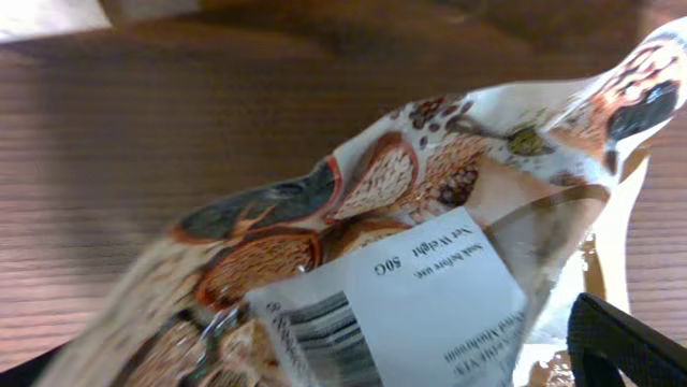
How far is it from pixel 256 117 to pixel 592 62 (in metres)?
0.106

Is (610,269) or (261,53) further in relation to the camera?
(610,269)

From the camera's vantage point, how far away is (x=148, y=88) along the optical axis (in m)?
0.097

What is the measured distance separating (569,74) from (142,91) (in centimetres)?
12.8

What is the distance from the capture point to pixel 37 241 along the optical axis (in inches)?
4.09

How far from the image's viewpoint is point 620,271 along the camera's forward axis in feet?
0.412

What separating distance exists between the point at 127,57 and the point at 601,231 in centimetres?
15.9

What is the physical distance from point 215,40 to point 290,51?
2.1 cm

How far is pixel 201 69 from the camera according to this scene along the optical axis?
9.7cm

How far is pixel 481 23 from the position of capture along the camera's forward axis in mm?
101

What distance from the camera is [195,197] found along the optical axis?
10.6 cm

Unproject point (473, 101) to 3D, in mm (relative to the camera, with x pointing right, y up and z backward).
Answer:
(38, 28, -104)

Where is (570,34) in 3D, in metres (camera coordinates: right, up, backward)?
(0.069, 0.049, -0.105)

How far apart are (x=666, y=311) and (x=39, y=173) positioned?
223 millimetres

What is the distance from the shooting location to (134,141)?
0.100 m

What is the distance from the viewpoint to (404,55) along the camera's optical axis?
0.102 meters

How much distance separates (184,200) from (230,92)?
35mm

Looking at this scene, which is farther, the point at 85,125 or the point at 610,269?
the point at 610,269

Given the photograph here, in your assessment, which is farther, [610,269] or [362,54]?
[610,269]

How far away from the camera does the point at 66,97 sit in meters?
0.095

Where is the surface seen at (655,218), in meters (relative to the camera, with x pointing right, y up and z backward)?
(0.112, -0.009, -0.125)
